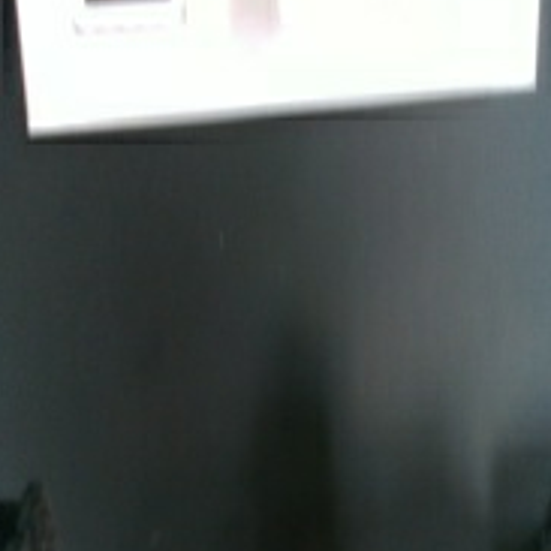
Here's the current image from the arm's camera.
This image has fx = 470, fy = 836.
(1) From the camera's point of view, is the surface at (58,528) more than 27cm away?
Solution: no
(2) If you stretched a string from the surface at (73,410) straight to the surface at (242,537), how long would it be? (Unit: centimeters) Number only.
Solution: 5.4
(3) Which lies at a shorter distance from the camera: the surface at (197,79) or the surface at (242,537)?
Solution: surface at (197,79)
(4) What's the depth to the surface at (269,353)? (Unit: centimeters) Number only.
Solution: 13.9
